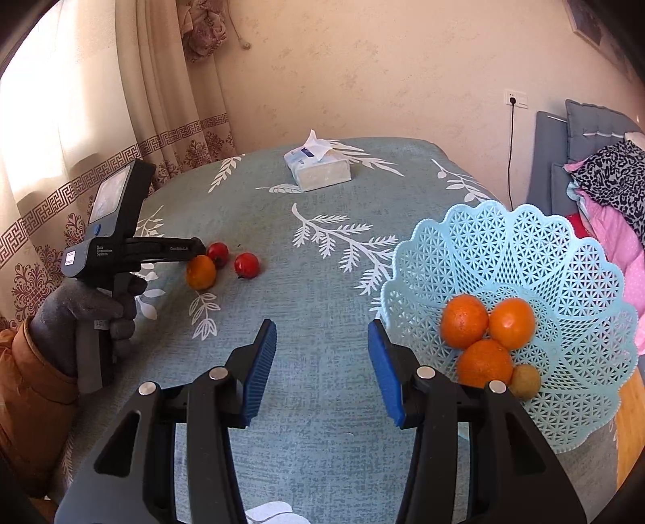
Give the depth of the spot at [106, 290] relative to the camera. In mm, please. 161 mm
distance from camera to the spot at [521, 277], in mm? 175 mm
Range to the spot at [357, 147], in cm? 52.2 cm
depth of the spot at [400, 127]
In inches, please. 40.1 in
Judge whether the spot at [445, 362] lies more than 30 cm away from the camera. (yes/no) No
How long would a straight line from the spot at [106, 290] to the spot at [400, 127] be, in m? 1.238 m
